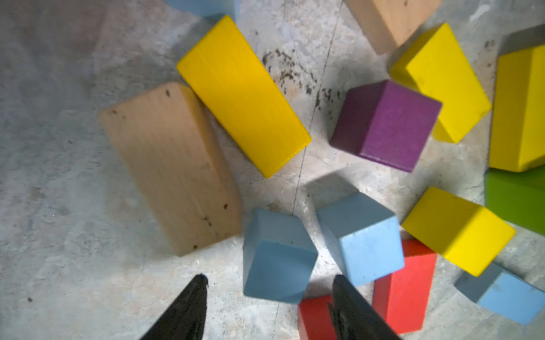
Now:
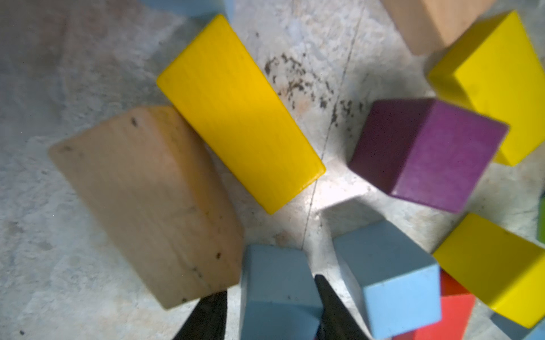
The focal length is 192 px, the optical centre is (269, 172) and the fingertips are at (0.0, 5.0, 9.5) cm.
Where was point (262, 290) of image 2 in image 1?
[269, 234]
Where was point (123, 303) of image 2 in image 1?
[130, 269]
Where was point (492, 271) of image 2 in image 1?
[445, 227]
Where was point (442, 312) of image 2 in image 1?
[405, 261]
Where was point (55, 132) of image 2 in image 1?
[84, 107]
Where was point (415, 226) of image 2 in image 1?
[386, 198]
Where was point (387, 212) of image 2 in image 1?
[363, 185]
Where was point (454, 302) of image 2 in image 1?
[419, 262]
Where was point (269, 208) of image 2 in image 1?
[266, 172]
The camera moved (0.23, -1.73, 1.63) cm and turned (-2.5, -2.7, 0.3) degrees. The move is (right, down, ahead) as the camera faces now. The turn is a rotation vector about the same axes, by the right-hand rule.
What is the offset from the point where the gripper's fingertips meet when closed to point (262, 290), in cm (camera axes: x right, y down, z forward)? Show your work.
Same point in image 1: (269, 234)
Lens distortion: small
Without the rotation = (269, 234) rotated by (2.5, 2.7, -0.3) degrees = (278, 225)
Shift in y = 225 - 290 = -65 px
Pixels from centre = 225 - 172 = 53 px
Depth = (focal length * move down - pixels from centre * move ahead) / shift = (192 * (-1.73) - 53 * 1.63) / (-65) = (-332.16 - 86.39) / (-65) = -418.55 / (-65) = 6.4 cm
Right of the camera: about -0.2 cm
Down from the camera: about 3.7 cm
From the fingertips = (right, down, depth) - fingertips = (-0.2, 3.7, 6.4) - (0.0, 5.0, 9.5) = (-0.2, -1.3, -3.1) cm
Between the fingers? no
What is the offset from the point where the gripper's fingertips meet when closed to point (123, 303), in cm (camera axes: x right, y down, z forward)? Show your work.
Same point in image 1: (130, 269)
Lens distortion: small
Without the rotation = (130, 269) rotated by (2.5, 2.7, -0.3) degrees = (146, 257)
Shift in y = 257 - 303 = -46 px
Pixels from centre = 257 - 172 = 85 px
Depth = (focal length * move down - pixels from centre * move ahead) / shift = (192 * (-1.73) - 85 * 1.63) / (-46) = (-332.16 - 138.55) / (-46) = -470.71 / (-46) = 10.2 cm
Right of the camera: about -7.8 cm
Down from the camera: about 6.6 cm
From the fingertips = (right, down, depth) - fingertips = (-7.8, 6.6, 10.2) - (0.0, 5.0, 9.5) = (-7.8, 1.6, 0.7) cm
Between the fingers? no
